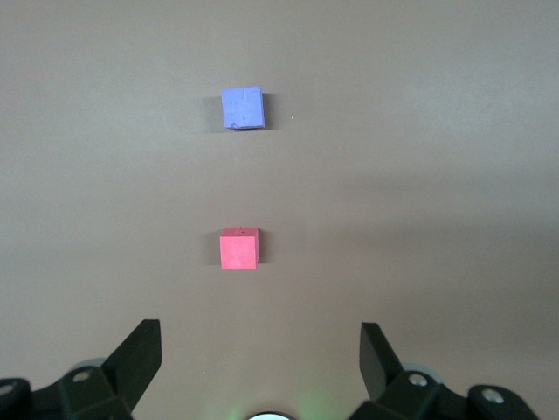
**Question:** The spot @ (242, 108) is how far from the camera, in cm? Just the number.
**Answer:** 52.9

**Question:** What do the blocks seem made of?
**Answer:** Painted wood, it seems

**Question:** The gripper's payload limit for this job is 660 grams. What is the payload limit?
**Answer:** 660 grams

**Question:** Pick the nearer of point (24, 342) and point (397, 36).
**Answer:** point (397, 36)

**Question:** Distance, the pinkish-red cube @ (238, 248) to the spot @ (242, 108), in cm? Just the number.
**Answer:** 23.0

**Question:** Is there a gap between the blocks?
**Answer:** Yes, the two blocks are apart from each other.

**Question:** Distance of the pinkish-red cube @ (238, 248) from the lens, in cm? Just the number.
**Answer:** 57.5

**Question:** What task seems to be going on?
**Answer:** The gripper seems to be getting ready to pick up or stack the blocks.

